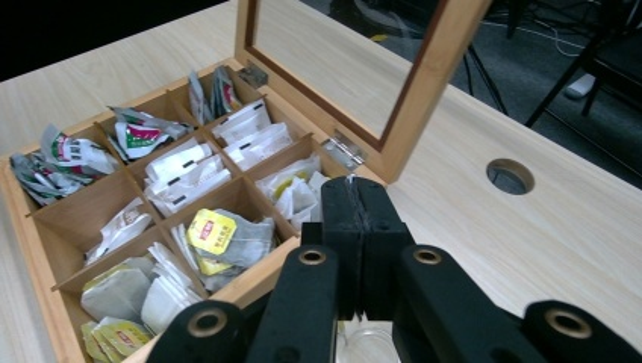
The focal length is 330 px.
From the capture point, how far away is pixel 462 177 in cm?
35.1

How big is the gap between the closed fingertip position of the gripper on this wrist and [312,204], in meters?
0.148

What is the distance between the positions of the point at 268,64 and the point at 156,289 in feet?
0.730

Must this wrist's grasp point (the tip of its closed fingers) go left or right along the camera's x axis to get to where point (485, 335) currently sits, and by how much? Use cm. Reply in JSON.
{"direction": "right", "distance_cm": 1.6}

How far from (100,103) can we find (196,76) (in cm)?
19.9

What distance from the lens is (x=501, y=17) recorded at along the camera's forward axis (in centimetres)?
181.6

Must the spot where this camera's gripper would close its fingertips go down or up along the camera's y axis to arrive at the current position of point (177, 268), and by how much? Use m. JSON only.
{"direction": "down", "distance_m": 0.052}

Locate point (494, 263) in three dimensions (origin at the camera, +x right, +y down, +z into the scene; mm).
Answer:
(155, 74, 292)

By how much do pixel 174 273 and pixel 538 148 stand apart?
396mm

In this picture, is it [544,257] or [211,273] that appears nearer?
[211,273]

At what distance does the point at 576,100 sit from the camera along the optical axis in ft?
4.577

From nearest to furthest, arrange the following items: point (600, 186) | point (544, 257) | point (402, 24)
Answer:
point (402, 24)
point (544, 257)
point (600, 186)

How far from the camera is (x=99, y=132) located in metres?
0.290

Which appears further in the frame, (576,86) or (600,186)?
(576,86)

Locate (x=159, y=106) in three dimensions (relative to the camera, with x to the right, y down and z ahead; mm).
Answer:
(-158, -74, 323)

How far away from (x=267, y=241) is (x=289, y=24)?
191mm

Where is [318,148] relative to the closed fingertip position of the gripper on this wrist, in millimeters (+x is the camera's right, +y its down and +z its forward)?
(-10, -34, 173)

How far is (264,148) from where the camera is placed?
0.296 m

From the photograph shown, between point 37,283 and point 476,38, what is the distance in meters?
1.948

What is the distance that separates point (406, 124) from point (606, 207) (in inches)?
10.15

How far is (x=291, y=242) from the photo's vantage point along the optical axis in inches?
8.75

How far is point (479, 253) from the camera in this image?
29.8 centimetres

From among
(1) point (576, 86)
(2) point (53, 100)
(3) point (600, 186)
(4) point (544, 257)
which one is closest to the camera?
(4) point (544, 257)

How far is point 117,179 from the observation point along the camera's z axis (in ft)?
0.863

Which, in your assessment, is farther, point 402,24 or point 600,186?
point 600,186

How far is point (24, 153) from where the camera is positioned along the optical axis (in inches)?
10.76

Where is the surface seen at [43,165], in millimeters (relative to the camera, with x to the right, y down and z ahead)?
(-228, -13, 268)
